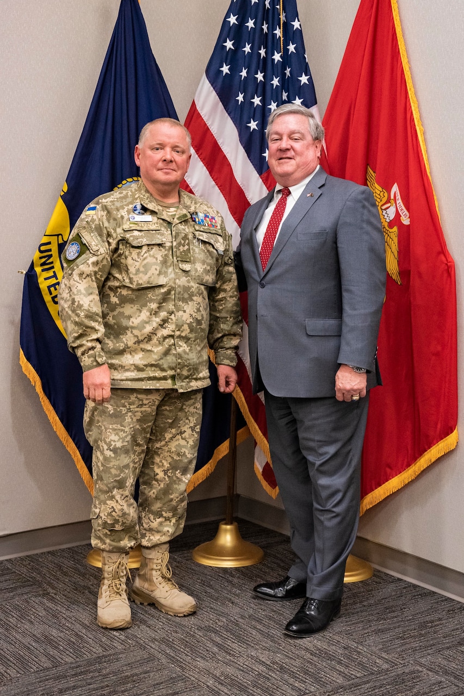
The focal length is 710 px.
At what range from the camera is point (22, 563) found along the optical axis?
2920 millimetres

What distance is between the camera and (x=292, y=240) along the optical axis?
2348 mm

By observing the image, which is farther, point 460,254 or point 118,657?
point 460,254

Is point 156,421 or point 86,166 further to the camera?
point 86,166

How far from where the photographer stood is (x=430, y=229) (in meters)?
2.55

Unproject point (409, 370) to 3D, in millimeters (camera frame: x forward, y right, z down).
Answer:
(2676, 672, 83)

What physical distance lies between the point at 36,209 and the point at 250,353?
1.14 m

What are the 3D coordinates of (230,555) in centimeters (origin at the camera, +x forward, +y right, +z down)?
(295, -1, 87)

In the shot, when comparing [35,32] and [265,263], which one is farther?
[35,32]

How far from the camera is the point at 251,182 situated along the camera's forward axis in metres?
3.04

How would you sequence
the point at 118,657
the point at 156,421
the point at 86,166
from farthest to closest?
the point at 86,166 → the point at 156,421 → the point at 118,657

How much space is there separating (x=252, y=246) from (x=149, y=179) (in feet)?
1.40

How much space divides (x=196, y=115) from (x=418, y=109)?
3.09ft

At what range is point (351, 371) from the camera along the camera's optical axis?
2.25 meters

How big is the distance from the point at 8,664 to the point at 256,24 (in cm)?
261

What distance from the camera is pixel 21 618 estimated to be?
93.5 inches

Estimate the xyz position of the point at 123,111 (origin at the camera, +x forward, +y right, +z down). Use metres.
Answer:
(2.93, -0.45, -0.98)

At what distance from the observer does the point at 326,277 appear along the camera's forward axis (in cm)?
233

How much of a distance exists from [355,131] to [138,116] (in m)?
0.91

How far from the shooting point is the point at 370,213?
7.56 feet

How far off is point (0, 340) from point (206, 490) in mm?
1289

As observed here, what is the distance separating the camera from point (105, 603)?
7.74ft

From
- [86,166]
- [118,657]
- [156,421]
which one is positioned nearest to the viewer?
[118,657]
